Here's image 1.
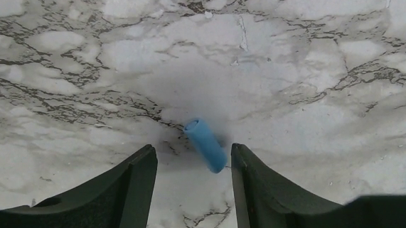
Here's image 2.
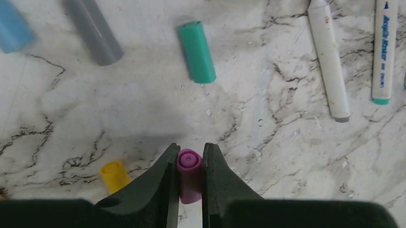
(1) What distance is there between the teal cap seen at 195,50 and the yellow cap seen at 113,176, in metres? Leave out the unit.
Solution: 0.078
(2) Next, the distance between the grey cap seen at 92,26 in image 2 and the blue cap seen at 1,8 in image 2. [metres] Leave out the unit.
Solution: 0.031
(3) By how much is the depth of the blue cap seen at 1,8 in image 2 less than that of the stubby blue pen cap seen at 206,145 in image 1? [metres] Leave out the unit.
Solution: 0.050
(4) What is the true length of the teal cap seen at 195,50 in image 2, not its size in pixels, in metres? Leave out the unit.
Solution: 0.032
